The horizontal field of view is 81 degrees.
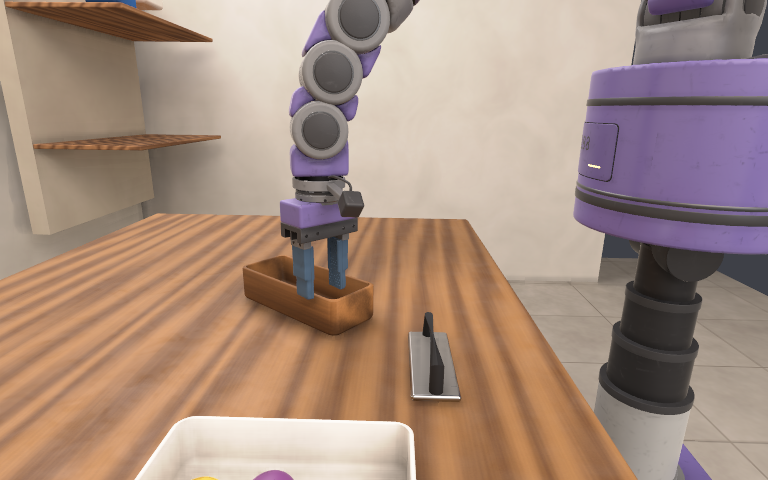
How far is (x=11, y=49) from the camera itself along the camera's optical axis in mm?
1802

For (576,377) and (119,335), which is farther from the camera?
(576,377)

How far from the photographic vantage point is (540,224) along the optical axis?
2.961m

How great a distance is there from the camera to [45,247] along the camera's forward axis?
85.89 inches

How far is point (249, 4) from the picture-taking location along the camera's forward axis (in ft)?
8.674

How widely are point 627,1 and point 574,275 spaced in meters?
1.692

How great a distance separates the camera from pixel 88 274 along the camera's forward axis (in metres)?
0.843

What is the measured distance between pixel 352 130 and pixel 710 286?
260.8 centimetres

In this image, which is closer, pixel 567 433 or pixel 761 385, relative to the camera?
pixel 567 433

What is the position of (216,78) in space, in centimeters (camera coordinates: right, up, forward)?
(-103.6, 99.9, 276.4)

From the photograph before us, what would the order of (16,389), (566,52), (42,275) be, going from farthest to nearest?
(566,52), (42,275), (16,389)

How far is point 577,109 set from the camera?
108.50 inches

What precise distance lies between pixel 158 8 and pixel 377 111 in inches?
51.25

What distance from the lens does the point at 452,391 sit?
19.31 inches

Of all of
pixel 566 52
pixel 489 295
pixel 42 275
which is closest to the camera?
pixel 489 295

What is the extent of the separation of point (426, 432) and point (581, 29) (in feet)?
9.345

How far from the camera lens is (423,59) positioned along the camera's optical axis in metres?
2.701

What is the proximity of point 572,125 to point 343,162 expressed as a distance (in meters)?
2.607

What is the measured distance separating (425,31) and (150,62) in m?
1.692

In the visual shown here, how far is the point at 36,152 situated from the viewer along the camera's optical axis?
1.929 metres

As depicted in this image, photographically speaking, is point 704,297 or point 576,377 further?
point 704,297

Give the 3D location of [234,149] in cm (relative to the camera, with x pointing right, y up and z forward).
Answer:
(-96.4, 58.4, 288.1)

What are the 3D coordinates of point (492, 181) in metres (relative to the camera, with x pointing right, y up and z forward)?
(0.702, 0.379, 2.892)
